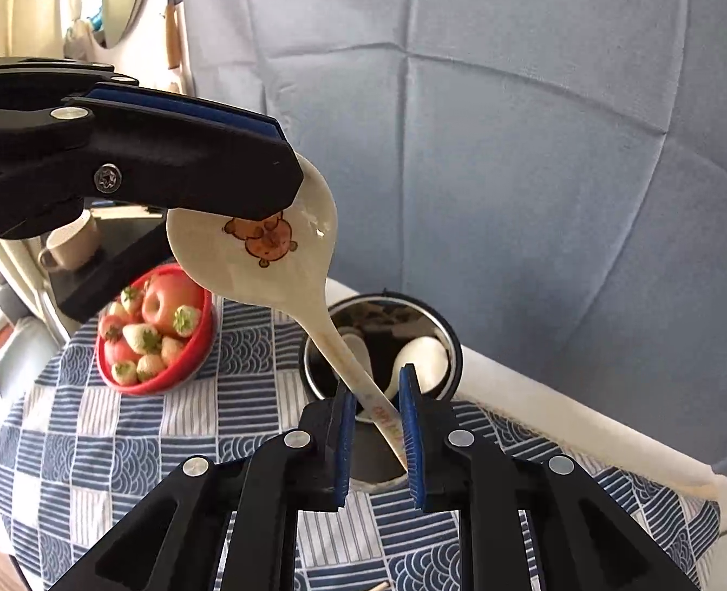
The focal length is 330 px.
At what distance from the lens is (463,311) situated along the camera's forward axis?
357 millimetres

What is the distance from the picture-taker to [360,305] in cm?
24.3

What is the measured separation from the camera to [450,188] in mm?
271

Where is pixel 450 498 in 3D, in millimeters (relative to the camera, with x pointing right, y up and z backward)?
(19, -46, -64)

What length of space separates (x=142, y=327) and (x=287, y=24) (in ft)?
1.138

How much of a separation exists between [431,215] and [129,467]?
42.8 centimetres

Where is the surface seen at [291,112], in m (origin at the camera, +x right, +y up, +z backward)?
(-0.081, 0.201, -0.323)

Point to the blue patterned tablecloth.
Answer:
[102, 447]

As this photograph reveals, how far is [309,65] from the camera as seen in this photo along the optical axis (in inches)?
10.55

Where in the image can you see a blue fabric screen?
[535,122]

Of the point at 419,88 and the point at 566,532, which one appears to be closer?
the point at 566,532

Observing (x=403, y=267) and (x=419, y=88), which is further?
(x=403, y=267)

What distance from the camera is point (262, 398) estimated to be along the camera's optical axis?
350mm

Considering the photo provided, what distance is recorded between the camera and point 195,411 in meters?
0.330

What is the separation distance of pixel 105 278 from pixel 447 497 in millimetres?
570

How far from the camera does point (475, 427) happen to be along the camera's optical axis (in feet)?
1.045

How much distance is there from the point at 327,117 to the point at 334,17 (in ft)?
0.348

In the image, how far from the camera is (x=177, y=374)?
0.296 metres

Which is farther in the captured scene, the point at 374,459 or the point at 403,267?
the point at 403,267

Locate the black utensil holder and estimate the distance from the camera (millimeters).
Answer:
[384, 344], 259 millimeters

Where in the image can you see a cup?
(70, 247)

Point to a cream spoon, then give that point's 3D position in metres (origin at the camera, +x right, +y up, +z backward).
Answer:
[264, 252], at (-0.025, 0.011, -0.082)
